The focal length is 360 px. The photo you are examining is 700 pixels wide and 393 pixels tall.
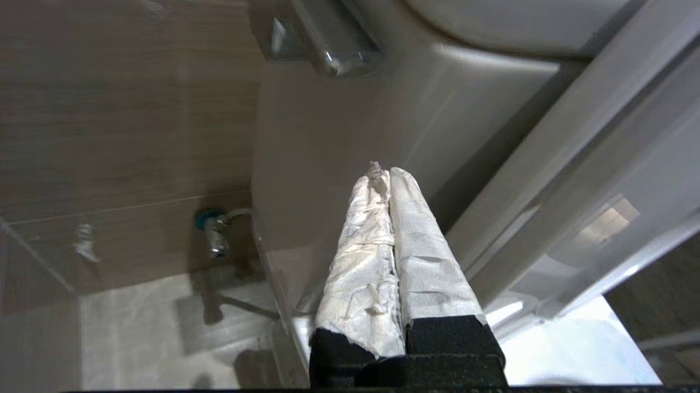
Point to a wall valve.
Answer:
(216,235)

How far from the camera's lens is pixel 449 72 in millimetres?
121
